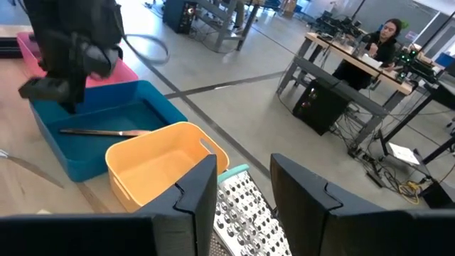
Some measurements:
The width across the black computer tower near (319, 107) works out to 46.0 centimeters.
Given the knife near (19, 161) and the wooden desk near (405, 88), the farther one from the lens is the wooden desk.
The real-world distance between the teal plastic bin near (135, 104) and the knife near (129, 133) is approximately 11.6 centimeters.
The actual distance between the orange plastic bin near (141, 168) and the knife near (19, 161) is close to 19.7 centimeters.
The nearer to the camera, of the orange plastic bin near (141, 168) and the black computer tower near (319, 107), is the orange plastic bin.
